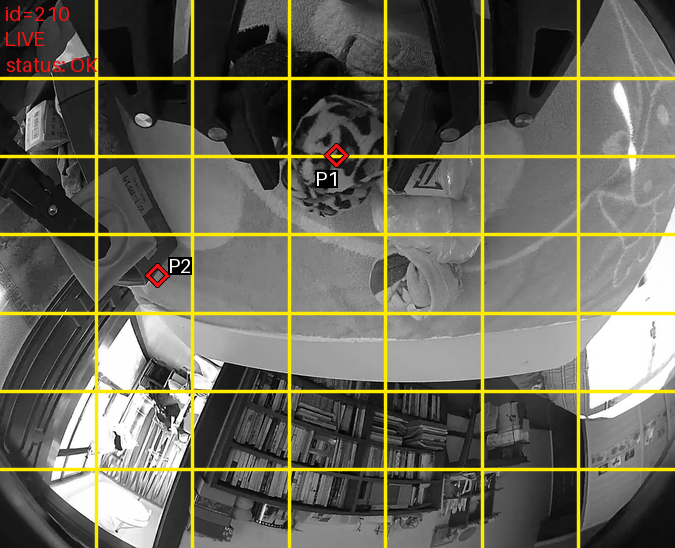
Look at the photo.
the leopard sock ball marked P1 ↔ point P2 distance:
32.6 cm
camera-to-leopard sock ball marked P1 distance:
9.3 cm
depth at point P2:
29.9 cm
